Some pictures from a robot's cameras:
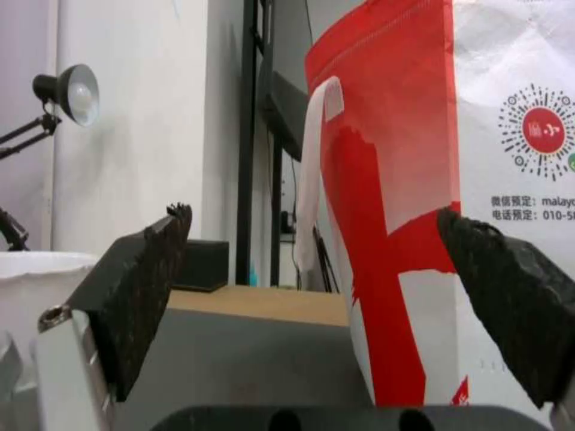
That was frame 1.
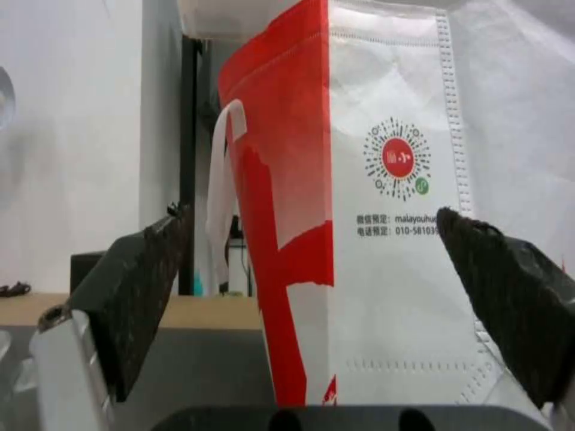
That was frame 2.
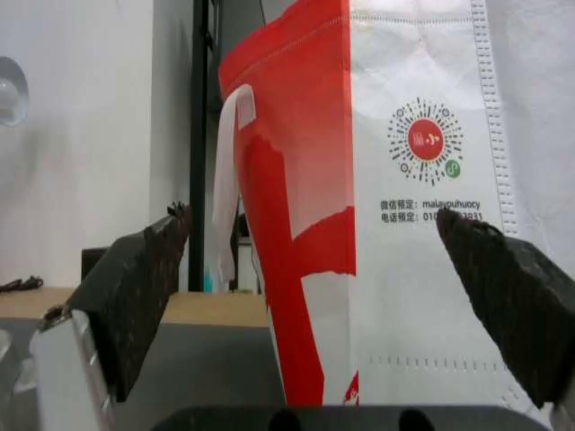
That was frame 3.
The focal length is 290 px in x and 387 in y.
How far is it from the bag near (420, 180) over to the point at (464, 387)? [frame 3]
97mm

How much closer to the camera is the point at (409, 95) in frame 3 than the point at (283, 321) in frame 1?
369mm

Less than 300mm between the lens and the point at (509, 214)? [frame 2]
Yes

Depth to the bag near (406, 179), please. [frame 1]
198mm

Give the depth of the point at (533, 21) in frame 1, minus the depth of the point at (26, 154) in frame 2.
-694mm

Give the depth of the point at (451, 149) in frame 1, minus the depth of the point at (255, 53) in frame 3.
-72mm

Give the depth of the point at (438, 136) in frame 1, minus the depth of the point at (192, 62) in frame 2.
-812mm

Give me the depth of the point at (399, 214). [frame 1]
200mm

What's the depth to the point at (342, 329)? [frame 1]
540mm

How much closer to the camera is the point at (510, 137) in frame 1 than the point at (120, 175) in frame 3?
696mm

